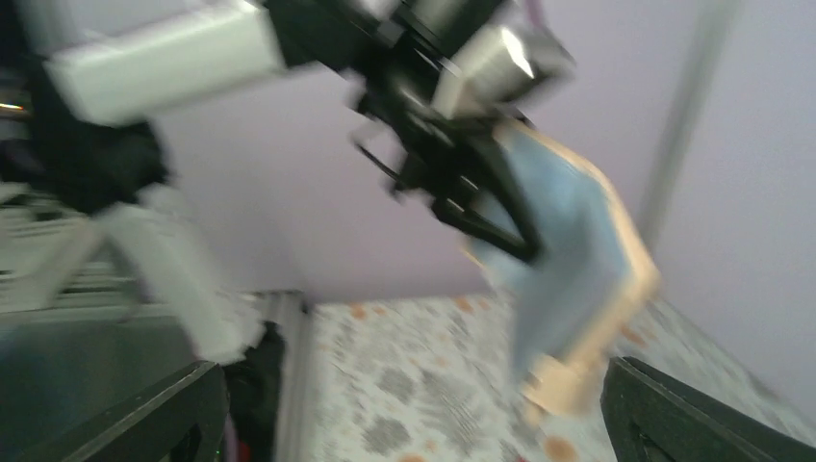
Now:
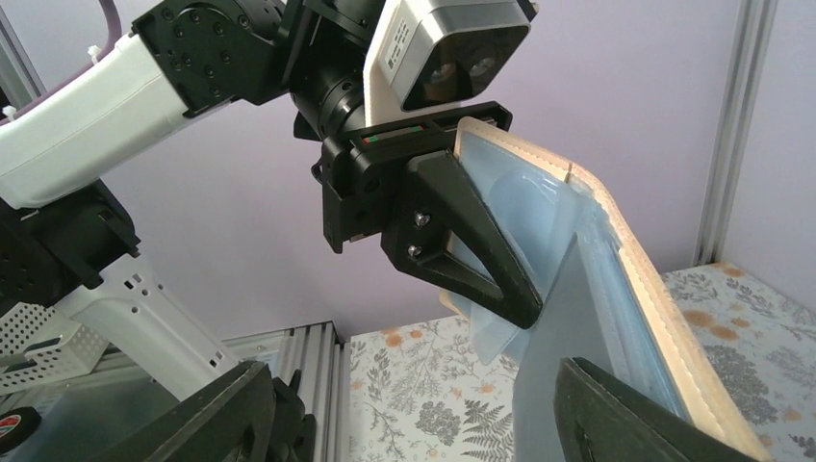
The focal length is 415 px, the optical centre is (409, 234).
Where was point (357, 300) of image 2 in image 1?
[328, 274]
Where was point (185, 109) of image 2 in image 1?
[277, 66]
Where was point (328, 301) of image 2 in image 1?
[301, 270]
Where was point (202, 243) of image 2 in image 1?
[191, 196]
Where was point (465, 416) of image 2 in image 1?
[420, 382]
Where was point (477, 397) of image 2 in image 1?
[432, 367]
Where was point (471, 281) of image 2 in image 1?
[495, 231]
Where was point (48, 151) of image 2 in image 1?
[138, 78]
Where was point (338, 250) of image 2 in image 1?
[399, 196]
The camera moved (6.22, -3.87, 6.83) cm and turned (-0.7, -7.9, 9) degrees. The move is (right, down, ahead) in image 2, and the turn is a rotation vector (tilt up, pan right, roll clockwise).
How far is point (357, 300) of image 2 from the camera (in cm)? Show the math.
Match in image 1: (328, 274)
Lens distortion: small
Without the rotation = (328, 274) rotated by (0.7, 7.9, -9) degrees = (393, 276)
Parallax in x = 393 - 357 = 36 px
Pixels from centre = 393 - 409 = -16 px
Depth = (focal length · move right - pixels from centre · move ahead) / parallax = (415 · 6.22 - (-16) · 6.83) / 36 = (2581.3 - (-109.28)) / 36 = 2690.58 / 36 = 74.7 cm
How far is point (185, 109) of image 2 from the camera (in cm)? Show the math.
Match in image 1: (277, 66)
Lens distortion: small
Without the rotation = (277, 66) rotated by (0.7, 7.9, -9) degrees = (313, 84)
Parallax in x = 313 - 185 = 128 px
Pixels from centre = 313 - 409 = -96 px
Depth = (focal length · move right - pixels from centre · move ahead) / parallax = (415 · 6.22 - (-96) · 6.83) / 128 = (2581.3 - (-655.68)) / 128 = 3236.98 / 128 = 25.3 cm
